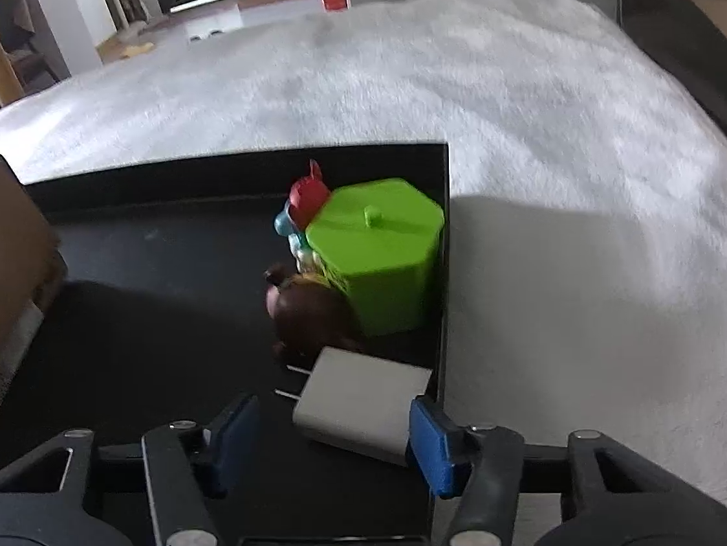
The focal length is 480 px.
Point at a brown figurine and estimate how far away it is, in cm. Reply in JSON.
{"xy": [313, 315], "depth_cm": 19.4}
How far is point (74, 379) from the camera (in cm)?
22.5
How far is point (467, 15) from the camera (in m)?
0.474
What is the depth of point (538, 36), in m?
0.404
